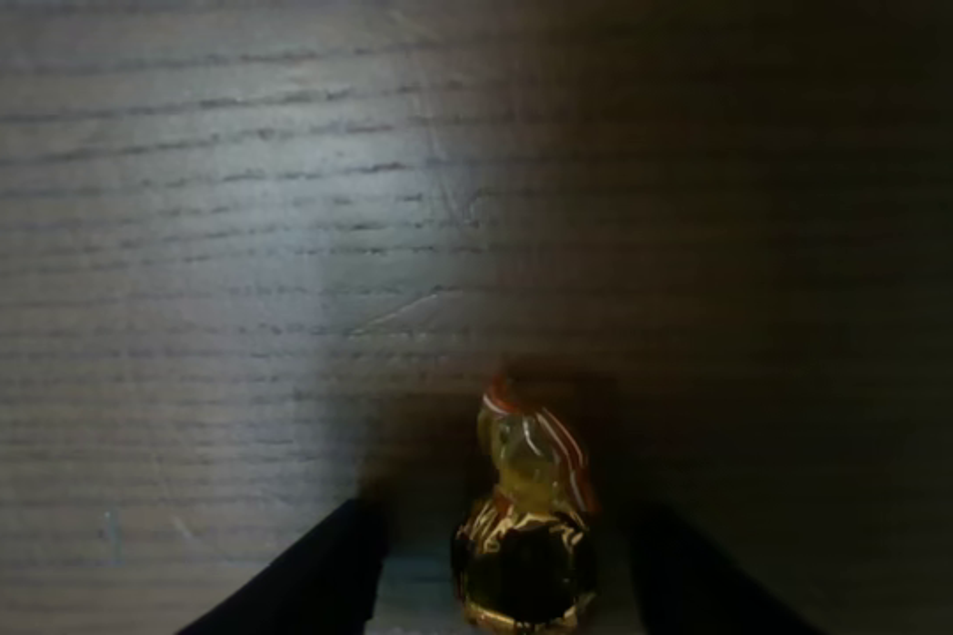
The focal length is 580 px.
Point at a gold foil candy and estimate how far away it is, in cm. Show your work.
Pixel: (521, 519)
Edges: (473, 506), (597, 506)
Apparent size = 597 - 473 = 124 px
Real size: about 1.7 cm
Distance = focal length * real size / apparent size = 580 * 1.7 / 124 = 8.0 cm
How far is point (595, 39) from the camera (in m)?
0.077
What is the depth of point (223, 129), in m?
0.080
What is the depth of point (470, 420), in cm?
9.3
